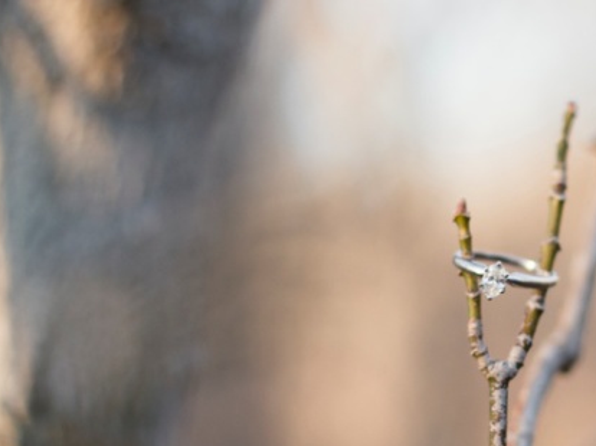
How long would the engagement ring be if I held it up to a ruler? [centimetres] 2.0
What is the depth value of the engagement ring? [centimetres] 31.0
